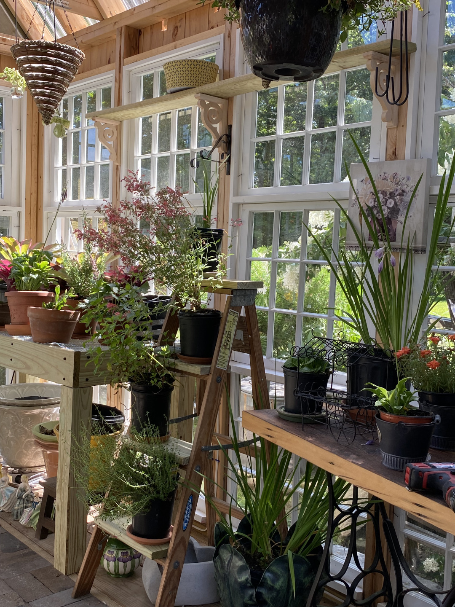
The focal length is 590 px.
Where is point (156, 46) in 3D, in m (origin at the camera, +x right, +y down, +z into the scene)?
(-0.46, -1.65, 3.82)

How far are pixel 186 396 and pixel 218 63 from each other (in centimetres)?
187

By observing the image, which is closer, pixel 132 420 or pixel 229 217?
pixel 132 420

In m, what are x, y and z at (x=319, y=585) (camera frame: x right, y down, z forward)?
(0.29, 0.90, 1.90)

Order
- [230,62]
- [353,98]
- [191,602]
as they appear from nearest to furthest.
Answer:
1. [191,602]
2. [353,98]
3. [230,62]

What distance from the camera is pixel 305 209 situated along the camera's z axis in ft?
9.60

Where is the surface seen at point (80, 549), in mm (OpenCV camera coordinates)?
(-607, 1012, 2449)

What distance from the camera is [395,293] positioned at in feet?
7.07

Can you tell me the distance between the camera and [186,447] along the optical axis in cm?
236

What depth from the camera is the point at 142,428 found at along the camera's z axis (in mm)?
2283

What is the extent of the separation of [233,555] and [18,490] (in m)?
1.43

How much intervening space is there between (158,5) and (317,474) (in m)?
2.95

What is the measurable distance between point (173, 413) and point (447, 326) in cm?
135

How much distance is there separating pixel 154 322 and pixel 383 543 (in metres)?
1.31

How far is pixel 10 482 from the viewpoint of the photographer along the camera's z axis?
327 centimetres

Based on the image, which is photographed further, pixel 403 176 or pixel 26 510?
pixel 26 510

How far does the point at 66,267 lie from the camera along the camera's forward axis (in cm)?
283

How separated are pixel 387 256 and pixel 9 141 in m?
3.81

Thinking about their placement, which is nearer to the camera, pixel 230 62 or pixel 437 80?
pixel 437 80

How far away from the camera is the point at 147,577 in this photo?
7.59 ft

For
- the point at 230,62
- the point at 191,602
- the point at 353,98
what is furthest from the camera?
the point at 230,62

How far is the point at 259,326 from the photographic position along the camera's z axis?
318 cm

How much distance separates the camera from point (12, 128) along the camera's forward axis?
195 inches
